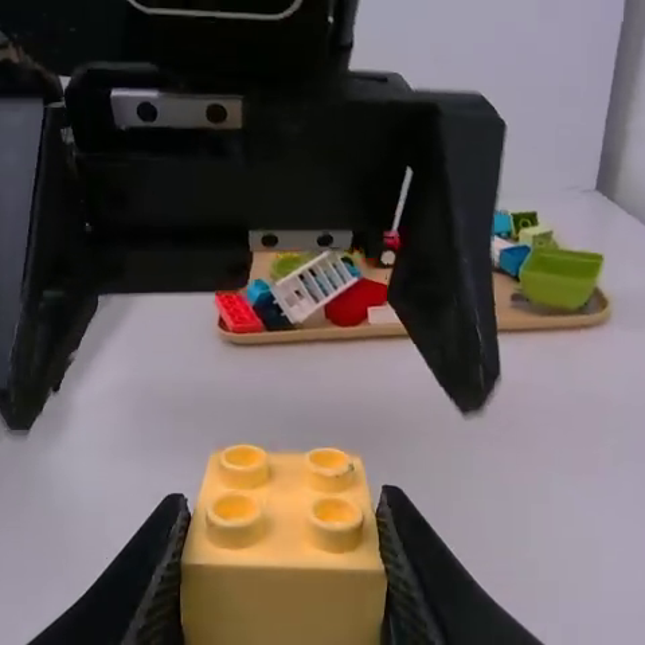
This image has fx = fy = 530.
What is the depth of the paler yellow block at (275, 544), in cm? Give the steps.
Real size ≈ 2.9 cm
Edges: (186, 544), (376, 544)
Apparent size = 376 - 186 = 190 px
Distance from the camera = focal length * real size / apparent size = 530 * 2.9 / 190 = 8.1 cm
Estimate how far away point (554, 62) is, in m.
0.706
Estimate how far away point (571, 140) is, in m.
0.752
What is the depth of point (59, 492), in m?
0.382
